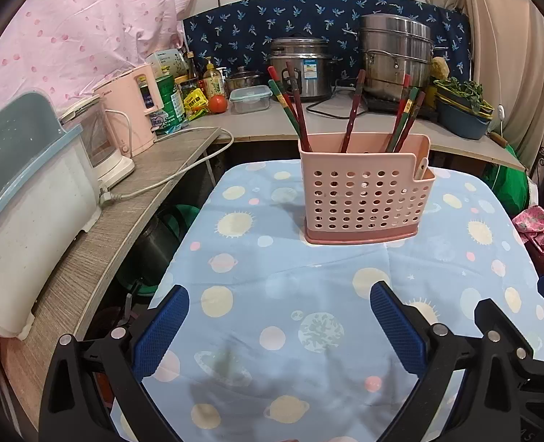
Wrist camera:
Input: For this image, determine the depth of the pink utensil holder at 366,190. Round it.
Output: roughly 25 cm
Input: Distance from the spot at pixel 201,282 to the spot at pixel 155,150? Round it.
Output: roughly 43 cm
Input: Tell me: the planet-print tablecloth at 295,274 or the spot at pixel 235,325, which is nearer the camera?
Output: the spot at pixel 235,325
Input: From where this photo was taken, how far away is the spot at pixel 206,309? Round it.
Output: roughly 27 cm
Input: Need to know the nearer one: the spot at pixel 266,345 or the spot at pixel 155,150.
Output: the spot at pixel 266,345
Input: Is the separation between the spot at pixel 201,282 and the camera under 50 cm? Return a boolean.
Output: true
